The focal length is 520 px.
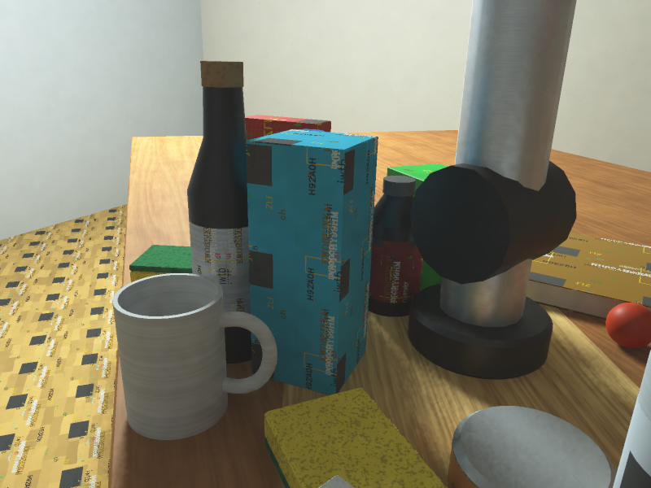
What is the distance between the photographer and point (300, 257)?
1.169 feet

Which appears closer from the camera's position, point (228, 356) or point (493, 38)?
point (493, 38)

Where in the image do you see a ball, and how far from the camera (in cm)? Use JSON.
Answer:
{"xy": [630, 324], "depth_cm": 44.2}

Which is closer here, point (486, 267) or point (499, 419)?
point (499, 419)

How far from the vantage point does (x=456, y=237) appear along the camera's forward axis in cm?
39.2

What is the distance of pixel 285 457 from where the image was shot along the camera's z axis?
293 millimetres

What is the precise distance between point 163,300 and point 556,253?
17.99 inches

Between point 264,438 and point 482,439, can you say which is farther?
point 264,438

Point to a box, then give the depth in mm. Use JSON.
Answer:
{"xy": [311, 251], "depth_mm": 351}

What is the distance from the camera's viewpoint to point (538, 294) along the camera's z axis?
53.8 centimetres

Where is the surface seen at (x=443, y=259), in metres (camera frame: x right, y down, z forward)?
(0.092, 0.012, 0.406)

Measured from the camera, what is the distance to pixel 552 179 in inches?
15.90

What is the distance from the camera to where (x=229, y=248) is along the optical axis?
388 mm

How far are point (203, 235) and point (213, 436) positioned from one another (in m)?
0.14

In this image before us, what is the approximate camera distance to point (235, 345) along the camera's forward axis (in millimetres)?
416

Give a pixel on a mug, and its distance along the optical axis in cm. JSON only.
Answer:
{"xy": [181, 354], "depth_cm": 31.8}

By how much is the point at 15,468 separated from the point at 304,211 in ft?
4.21

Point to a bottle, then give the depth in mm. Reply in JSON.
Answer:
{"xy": [223, 198], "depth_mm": 374}

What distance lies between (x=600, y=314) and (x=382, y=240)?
0.757ft

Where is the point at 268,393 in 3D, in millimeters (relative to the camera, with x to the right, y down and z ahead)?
(-42, 111, 386)

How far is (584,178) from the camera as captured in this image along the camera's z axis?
3.716 feet
